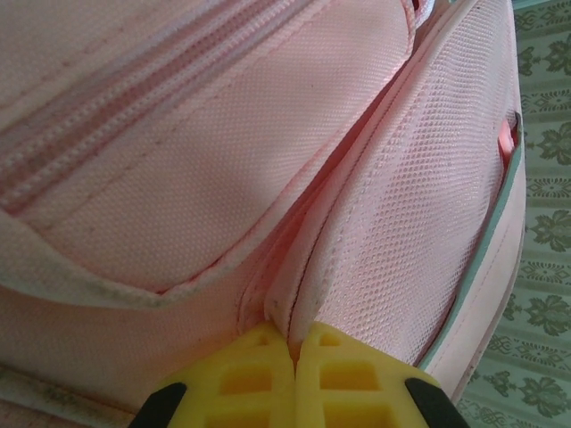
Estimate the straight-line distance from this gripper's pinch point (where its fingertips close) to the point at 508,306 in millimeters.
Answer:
646

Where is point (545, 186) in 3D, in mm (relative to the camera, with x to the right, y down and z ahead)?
(423, -46, 566)

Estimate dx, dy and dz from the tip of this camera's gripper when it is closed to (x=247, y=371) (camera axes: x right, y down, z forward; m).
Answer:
(-0.010, -0.002, -0.022)

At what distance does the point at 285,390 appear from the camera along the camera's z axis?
6.1 cm

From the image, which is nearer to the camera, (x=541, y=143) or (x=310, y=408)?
(x=310, y=408)

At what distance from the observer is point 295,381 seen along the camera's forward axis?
6.4cm

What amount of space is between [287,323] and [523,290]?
0.652 meters

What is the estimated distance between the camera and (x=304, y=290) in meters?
0.084

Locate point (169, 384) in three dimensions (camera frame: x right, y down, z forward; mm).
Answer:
(-22, 31, 64)

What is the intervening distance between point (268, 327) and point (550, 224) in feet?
2.110

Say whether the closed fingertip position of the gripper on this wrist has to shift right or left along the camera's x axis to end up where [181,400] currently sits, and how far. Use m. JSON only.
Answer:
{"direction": "left", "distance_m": 0.020}

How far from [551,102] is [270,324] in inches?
26.49

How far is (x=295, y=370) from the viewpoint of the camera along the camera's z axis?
6.8cm

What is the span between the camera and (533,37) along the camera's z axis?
1.874 feet

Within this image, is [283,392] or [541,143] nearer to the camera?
[283,392]

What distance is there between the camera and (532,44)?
0.573 meters

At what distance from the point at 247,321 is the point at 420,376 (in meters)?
0.045

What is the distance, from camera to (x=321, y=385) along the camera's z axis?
6.6 cm

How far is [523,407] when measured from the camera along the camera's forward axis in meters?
0.591

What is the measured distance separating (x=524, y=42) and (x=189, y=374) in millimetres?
735

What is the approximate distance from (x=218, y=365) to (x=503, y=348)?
27.42 inches

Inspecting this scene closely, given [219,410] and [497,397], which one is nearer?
[219,410]

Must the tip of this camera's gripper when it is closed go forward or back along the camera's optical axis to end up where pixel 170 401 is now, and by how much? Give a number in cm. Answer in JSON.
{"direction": "back", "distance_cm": 3.5}

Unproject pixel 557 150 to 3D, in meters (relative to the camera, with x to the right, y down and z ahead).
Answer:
(0.433, -0.104, 0.555)

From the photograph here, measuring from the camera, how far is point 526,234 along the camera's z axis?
582mm
